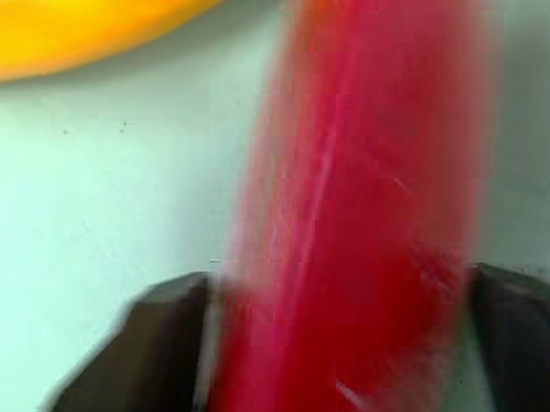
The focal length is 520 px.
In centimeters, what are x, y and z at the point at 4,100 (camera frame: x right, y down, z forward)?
(-6.3, -2.5, 12.3)

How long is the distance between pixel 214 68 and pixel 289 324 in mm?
71

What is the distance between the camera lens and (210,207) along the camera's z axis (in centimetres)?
11.1

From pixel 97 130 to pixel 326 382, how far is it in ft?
0.274

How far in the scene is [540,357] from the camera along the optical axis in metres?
0.068

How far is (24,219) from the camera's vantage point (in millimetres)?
118

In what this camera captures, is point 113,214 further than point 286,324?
Yes

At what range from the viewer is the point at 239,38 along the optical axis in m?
0.113

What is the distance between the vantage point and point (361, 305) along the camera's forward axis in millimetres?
66

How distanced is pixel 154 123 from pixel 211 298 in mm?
42

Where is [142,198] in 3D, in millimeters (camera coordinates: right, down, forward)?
(-29, -1, 115)

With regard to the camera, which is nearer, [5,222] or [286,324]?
[286,324]

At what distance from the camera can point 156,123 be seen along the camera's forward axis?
116 millimetres

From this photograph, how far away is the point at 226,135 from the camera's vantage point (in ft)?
0.370

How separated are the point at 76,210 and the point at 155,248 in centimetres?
2.1

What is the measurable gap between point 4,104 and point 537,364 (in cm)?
12.2

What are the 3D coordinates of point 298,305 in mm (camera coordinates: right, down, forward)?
(3, 12, 61)

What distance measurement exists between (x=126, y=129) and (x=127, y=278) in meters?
0.034

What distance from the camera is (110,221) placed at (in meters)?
0.115

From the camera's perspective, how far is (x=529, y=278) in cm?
7.7

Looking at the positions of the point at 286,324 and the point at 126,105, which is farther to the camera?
the point at 126,105
